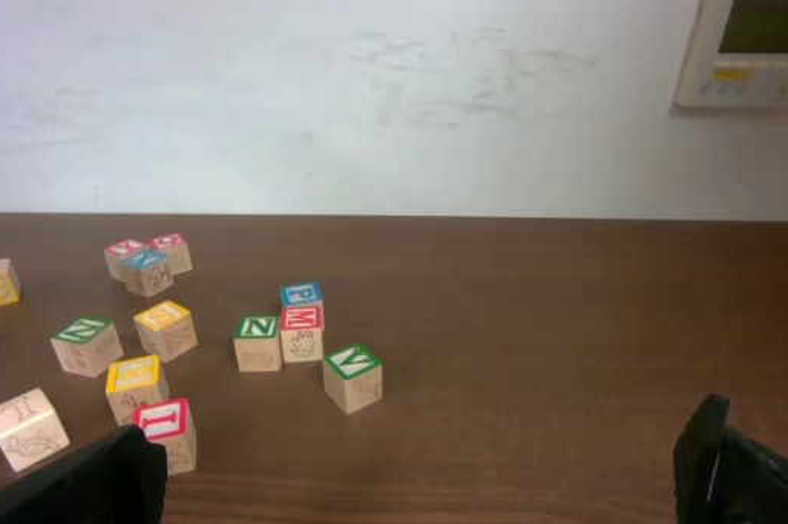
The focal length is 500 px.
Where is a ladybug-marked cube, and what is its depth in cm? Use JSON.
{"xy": [86, 343], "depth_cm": 34.7}
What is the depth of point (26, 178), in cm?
60.2
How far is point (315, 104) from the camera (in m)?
0.563
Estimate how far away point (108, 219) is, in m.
0.605
